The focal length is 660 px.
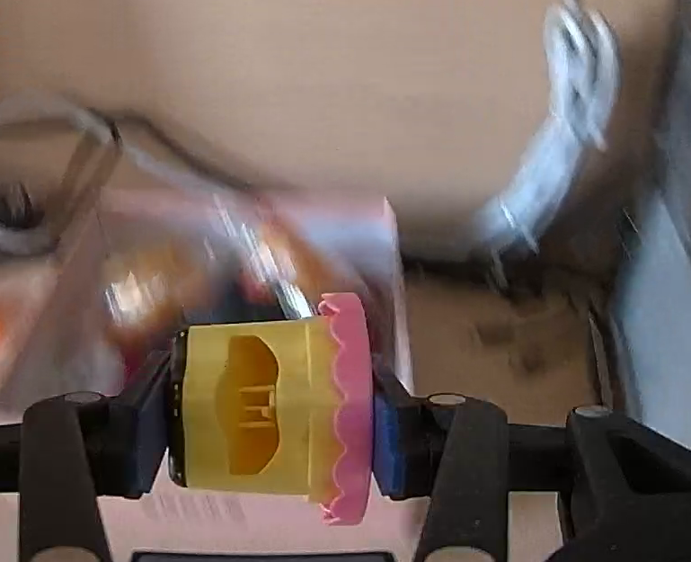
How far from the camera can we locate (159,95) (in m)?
0.440

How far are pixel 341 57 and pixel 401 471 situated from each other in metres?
0.347

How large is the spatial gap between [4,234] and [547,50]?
37.8cm

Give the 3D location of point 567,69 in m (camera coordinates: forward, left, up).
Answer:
(0.335, -0.121, 0.109)

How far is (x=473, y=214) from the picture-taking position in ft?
1.473

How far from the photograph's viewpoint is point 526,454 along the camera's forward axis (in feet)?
0.295

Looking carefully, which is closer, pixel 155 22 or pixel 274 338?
pixel 274 338

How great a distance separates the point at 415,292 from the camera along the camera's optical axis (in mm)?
452

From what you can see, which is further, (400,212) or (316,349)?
(400,212)

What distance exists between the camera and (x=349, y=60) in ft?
1.324

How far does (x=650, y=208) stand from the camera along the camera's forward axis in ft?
1.086

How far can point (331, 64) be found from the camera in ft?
1.335

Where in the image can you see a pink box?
[236,270]

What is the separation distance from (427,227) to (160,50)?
217mm

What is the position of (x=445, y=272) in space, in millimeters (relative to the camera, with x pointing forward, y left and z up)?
(456, -68, 5)

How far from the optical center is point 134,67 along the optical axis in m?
0.431

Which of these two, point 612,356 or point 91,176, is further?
point 91,176

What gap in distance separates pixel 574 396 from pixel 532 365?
0.033m
